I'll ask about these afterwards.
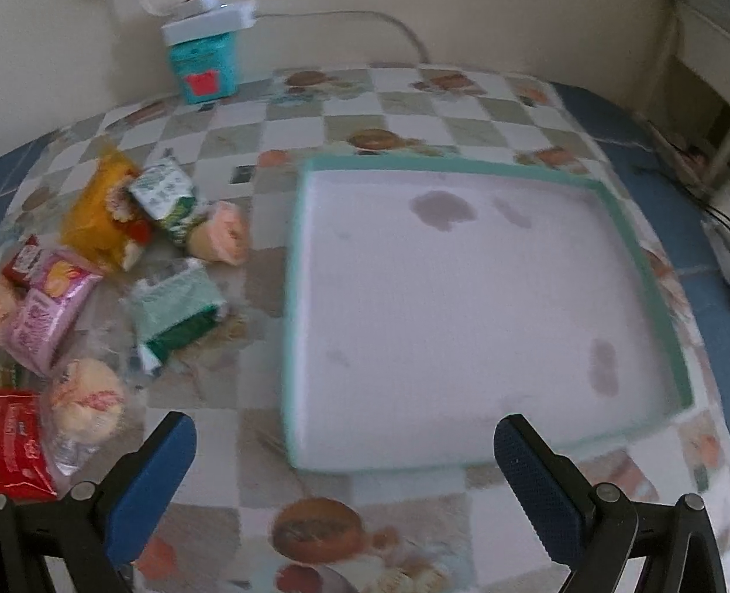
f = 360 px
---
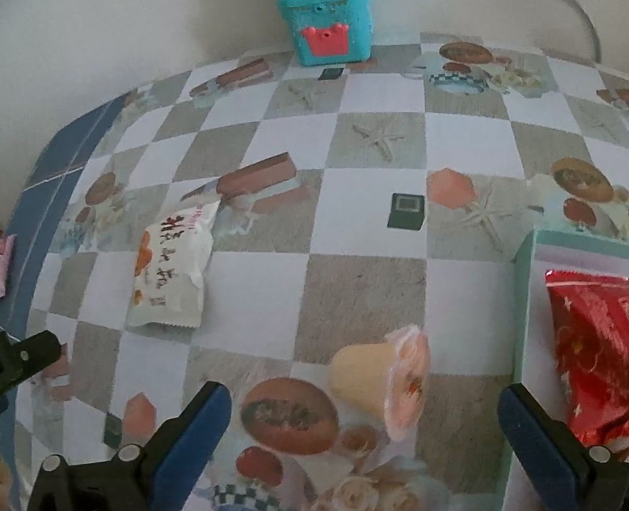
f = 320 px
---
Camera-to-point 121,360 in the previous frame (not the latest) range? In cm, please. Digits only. 20.4
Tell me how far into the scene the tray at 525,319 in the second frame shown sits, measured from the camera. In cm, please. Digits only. 11.4
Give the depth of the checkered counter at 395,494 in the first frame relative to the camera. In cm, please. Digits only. 17.6
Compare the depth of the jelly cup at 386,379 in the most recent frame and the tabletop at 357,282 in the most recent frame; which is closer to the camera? jelly cup
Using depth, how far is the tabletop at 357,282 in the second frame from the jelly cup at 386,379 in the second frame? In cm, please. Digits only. 7.0
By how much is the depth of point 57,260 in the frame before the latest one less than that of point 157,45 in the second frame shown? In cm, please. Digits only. 11.7
